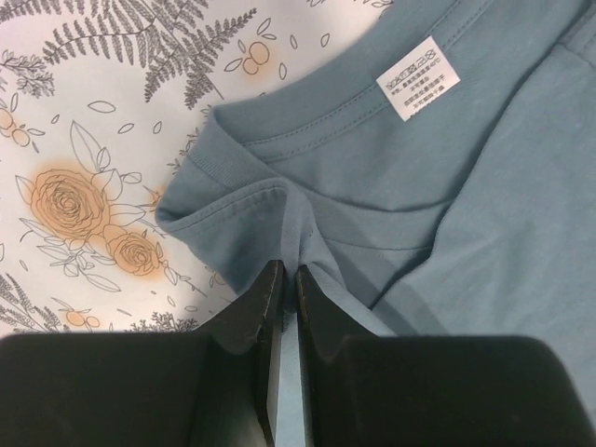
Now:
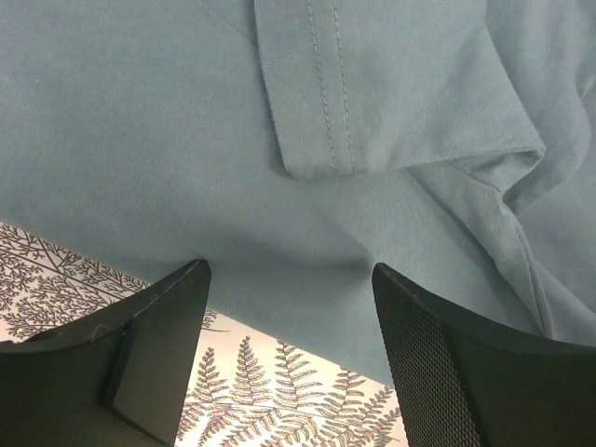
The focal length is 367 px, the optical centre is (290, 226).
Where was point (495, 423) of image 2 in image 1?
on the gripper
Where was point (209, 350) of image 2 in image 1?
out of view
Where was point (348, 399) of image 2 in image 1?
out of view
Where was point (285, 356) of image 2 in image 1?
out of view
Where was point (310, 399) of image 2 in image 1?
out of view
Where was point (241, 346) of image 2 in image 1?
out of view
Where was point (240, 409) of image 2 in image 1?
out of view
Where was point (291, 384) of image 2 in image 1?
out of view
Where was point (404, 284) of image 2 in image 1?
on the gripper
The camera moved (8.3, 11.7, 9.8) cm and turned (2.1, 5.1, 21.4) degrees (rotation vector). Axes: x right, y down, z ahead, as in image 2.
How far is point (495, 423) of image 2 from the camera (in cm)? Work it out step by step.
In image 1: it moves with the camera, so can't triangulate
Depth ~ 6.2 cm
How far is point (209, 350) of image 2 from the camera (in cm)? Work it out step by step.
In image 1: out of view, so can't triangulate
Depth ~ 17.0 cm
